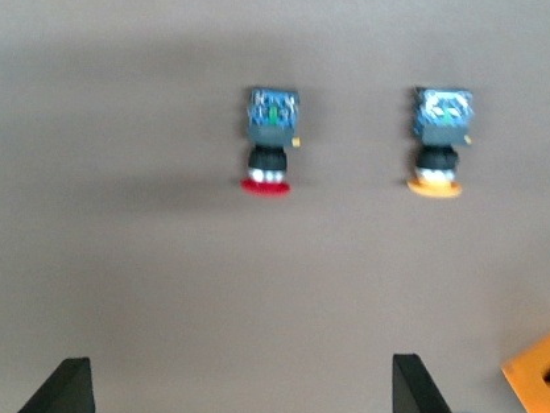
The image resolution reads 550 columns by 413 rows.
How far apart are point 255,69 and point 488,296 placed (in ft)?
0.89

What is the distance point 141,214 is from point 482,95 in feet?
0.92

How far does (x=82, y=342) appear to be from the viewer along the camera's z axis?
0.46 meters

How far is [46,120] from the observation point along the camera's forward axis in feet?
1.27

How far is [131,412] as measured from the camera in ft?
1.59

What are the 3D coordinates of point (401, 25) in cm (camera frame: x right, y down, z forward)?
(9.0, -12.9, 35.6)

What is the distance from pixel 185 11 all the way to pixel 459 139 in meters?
0.21

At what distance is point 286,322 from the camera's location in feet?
1.47

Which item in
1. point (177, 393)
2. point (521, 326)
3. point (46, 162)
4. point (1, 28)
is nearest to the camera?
point (1, 28)

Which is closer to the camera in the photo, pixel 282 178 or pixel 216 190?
pixel 282 178

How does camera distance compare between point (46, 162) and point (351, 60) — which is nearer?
point (351, 60)

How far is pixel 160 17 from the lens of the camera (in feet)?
1.17

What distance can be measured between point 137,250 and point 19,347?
15.2cm

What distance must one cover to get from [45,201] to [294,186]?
0.20 metres

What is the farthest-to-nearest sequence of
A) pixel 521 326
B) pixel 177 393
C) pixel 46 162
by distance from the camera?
pixel 177 393
pixel 521 326
pixel 46 162

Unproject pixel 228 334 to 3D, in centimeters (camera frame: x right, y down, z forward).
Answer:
(-4.0, 11.1, 45.3)

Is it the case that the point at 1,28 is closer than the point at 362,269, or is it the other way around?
the point at 1,28

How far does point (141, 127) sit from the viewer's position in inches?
15.26

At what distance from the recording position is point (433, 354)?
1.499 feet

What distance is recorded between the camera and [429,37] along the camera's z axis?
359 mm

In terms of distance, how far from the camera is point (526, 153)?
0.39m

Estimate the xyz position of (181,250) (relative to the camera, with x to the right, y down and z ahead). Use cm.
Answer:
(-7.7, 3.5, 42.5)

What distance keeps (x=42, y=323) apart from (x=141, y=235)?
0.421 feet
